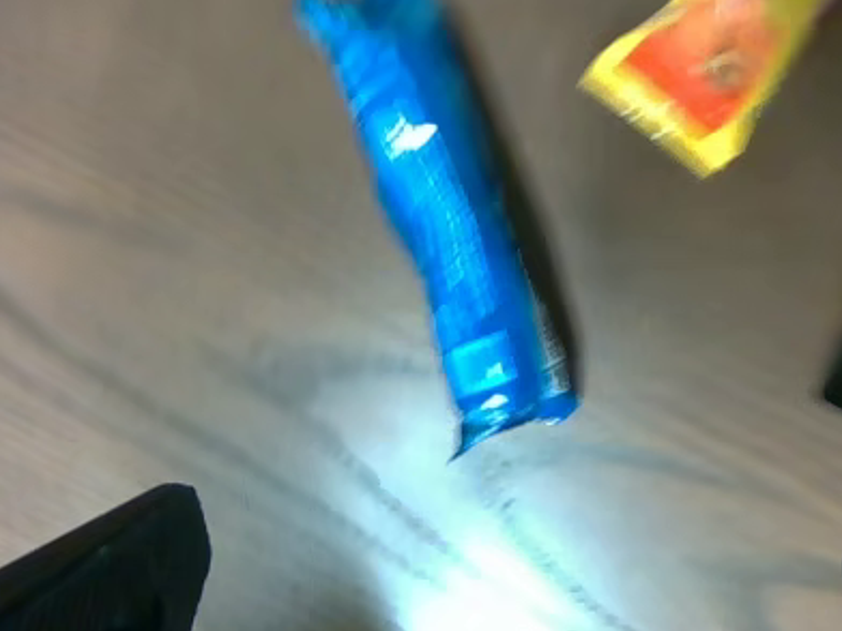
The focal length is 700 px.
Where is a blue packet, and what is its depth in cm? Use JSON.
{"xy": [379, 31], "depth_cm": 25.1}
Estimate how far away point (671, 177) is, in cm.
28.0
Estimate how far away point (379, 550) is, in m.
0.289
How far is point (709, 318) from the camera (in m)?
0.278
